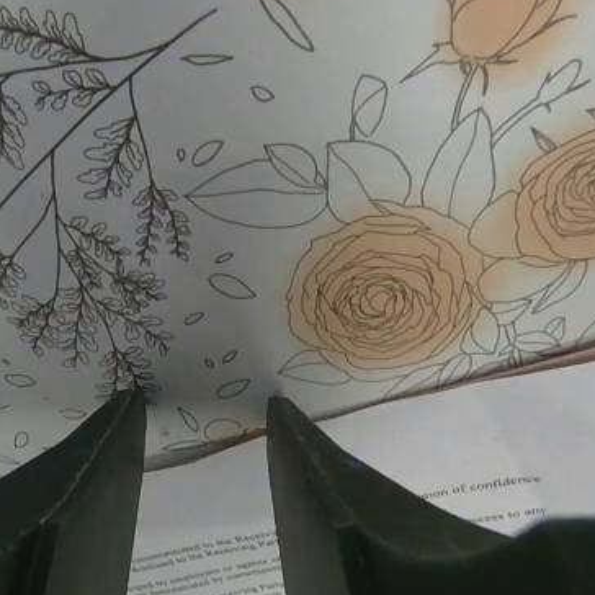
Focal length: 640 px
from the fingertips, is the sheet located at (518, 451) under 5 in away Yes.
